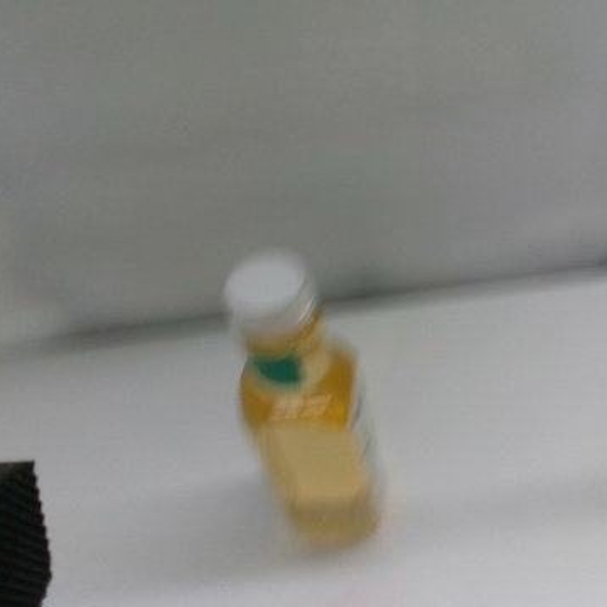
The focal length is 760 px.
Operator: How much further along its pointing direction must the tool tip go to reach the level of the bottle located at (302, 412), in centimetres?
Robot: Estimated 21.6 centimetres.
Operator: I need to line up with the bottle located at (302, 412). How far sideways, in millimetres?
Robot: Roughly 23 millimetres left.
